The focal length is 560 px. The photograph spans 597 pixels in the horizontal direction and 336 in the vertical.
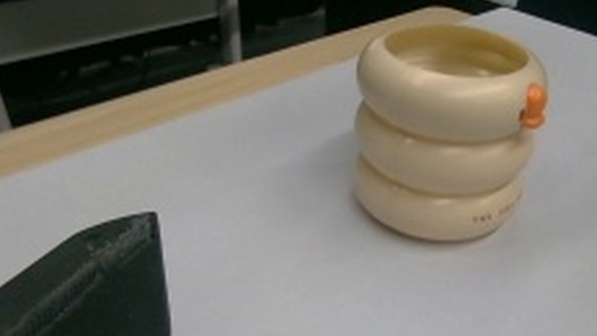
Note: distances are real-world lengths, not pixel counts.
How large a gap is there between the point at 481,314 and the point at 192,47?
2105 mm

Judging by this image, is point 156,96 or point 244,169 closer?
point 244,169

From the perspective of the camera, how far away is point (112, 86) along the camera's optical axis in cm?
200.5

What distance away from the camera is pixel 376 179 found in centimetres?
30.8

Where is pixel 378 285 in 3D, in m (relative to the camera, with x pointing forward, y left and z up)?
(0.283, -0.041, -0.061)

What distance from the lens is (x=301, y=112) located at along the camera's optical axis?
1.455 ft

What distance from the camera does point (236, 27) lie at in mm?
1938

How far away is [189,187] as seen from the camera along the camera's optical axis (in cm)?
35.8

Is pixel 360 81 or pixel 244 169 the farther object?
pixel 244 169

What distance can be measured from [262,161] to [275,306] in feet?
0.433

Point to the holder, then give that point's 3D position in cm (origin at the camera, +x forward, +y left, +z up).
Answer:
(445, 130), at (26.7, -7.2, 1.8)

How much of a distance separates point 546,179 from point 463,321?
0.503 feet

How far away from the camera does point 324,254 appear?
30.4cm

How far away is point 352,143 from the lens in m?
0.406

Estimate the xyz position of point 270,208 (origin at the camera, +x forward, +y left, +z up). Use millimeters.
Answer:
(341, 16, -24)

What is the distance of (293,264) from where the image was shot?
298mm

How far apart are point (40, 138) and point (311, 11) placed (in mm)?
2003
